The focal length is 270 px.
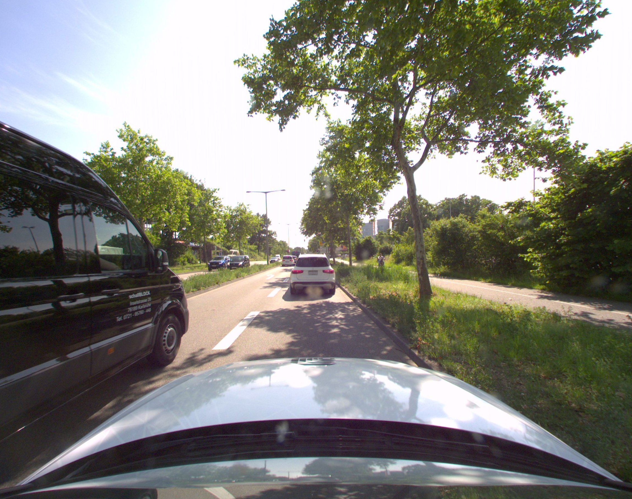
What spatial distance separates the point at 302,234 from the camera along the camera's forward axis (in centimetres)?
6688

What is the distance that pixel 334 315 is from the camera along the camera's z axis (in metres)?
6.96

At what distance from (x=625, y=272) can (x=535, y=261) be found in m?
2.92

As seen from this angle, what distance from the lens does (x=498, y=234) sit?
13841 mm

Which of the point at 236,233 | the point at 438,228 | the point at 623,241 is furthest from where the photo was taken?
the point at 236,233

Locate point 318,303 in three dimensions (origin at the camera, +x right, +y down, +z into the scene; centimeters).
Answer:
(6, 172, 869)

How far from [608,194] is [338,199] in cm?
1535

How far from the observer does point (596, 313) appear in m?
6.64

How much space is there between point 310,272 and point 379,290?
8.75 feet

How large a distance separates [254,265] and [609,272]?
79.2 ft

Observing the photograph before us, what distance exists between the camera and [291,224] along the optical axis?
7317 centimetres

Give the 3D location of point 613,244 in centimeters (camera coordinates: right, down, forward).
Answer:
(871, -15, 813)

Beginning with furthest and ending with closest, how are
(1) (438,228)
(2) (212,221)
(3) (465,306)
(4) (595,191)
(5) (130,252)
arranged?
(2) (212,221), (1) (438,228), (4) (595,191), (3) (465,306), (5) (130,252)

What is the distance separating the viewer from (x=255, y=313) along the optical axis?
283 inches

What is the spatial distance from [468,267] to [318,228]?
122 ft

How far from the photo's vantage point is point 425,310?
646 cm

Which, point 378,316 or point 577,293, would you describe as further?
point 577,293

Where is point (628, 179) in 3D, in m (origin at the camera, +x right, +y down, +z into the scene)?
(8.85, -1.95, 7.92)

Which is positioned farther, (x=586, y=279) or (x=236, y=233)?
(x=236, y=233)

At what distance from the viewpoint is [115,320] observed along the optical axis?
2719mm

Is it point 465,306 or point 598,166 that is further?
point 598,166

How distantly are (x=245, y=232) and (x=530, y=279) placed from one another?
46956 mm

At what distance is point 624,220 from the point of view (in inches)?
344
